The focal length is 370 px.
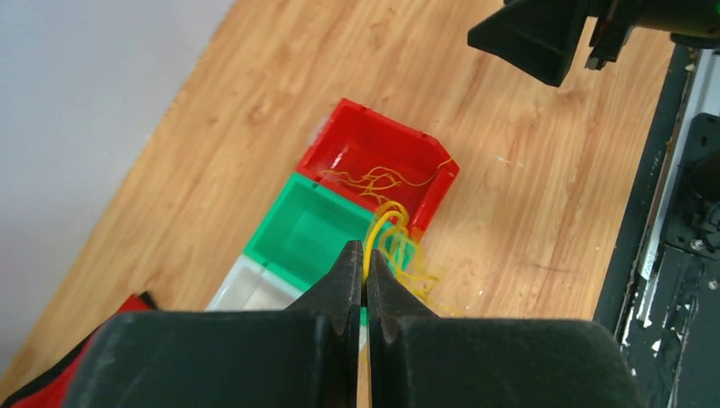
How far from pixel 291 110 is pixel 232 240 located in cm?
22.0

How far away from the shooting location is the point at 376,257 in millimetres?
127

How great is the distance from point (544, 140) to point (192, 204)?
1.740ft

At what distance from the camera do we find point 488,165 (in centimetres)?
52.4

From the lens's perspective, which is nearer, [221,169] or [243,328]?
[243,328]

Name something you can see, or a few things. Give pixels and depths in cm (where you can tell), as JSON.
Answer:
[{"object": "thin yellow cable", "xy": [382, 221]}, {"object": "green bin", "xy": [306, 229], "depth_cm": 52.5}]

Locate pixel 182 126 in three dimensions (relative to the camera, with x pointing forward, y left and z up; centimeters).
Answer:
(59.3, 29.9, 13.3)

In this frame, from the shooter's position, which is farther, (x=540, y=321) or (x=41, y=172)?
(x=41, y=172)

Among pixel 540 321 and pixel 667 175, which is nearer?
pixel 540 321

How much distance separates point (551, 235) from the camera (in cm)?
48.9

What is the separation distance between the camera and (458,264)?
492 millimetres

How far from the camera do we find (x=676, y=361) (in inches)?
17.12

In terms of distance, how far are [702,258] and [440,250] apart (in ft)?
1.07

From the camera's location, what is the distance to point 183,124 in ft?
1.95

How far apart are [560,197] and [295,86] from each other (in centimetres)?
43.2

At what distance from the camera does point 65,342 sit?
20.41 inches

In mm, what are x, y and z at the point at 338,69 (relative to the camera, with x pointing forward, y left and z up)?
(592, 46, 224)

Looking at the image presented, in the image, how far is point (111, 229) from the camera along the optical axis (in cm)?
55.8
